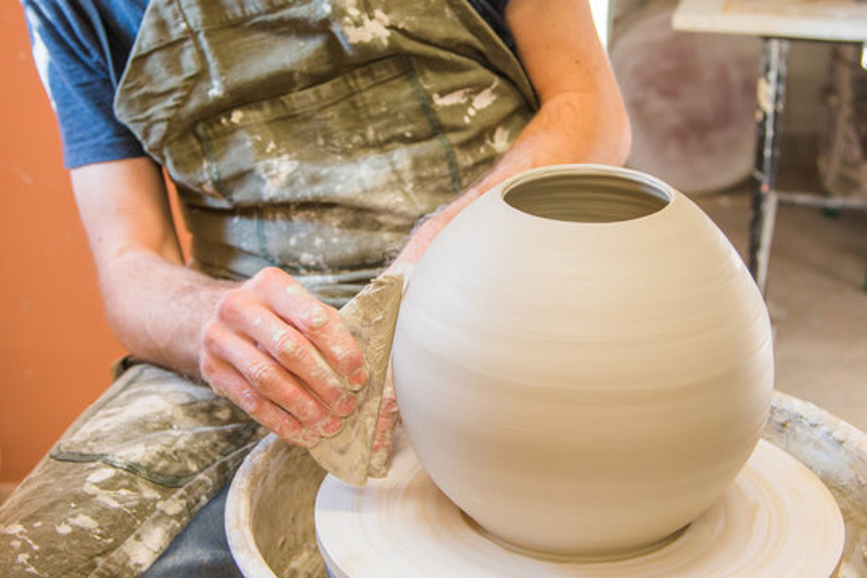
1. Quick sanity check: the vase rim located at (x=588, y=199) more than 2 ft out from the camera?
Yep.
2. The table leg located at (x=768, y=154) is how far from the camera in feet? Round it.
8 ft.
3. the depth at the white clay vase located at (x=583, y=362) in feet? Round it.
3 ft.
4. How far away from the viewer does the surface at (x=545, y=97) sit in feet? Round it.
5 ft.
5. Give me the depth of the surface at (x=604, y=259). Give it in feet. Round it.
4 ft.
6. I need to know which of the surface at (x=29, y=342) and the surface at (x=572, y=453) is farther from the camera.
The surface at (x=29, y=342).
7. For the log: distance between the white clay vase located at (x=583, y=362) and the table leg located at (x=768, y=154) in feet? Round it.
5 ft.
